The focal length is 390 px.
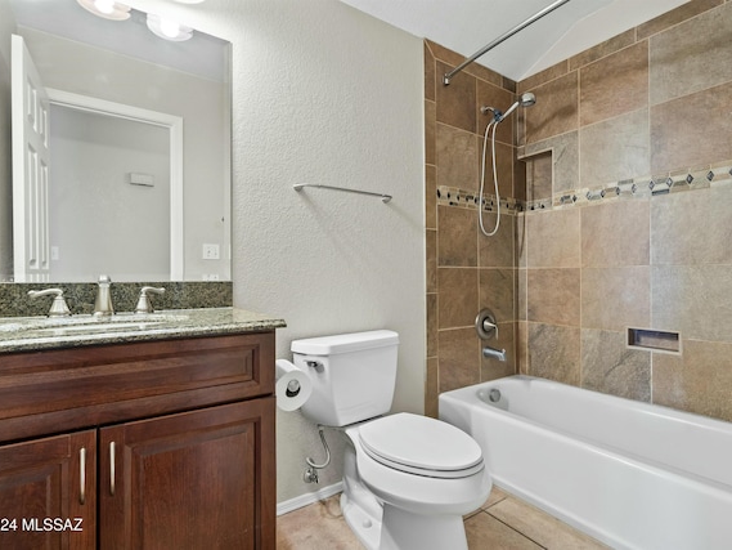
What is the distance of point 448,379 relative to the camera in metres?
2.13

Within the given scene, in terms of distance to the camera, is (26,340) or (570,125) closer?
(26,340)

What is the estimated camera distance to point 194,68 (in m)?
1.51

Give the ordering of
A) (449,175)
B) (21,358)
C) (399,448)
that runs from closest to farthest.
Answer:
1. (21,358)
2. (399,448)
3. (449,175)

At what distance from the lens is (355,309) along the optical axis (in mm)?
1830

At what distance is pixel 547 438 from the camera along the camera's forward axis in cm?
156

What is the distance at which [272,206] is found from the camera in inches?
63.6

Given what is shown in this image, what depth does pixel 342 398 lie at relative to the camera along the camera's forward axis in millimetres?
1560

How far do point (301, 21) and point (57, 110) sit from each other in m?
0.99

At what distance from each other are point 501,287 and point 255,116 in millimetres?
1660

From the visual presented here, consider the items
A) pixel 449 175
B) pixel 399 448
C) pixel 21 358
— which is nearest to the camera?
pixel 21 358

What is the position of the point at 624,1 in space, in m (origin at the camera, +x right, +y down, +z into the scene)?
(1.33, -1.40, 1.93)

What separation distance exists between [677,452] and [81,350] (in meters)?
2.21

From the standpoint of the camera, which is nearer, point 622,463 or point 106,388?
point 106,388

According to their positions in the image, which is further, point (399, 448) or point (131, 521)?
point (399, 448)

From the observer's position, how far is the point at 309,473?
169 centimetres

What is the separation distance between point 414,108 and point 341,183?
24.7 inches

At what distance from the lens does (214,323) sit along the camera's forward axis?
1036mm

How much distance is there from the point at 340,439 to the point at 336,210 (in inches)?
41.7

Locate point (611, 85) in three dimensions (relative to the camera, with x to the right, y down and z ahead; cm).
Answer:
(129, -99, 198)

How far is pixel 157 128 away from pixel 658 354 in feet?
7.87

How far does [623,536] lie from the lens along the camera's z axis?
134cm

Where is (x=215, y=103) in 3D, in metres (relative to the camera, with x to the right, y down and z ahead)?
(-0.59, -0.67, 1.54)
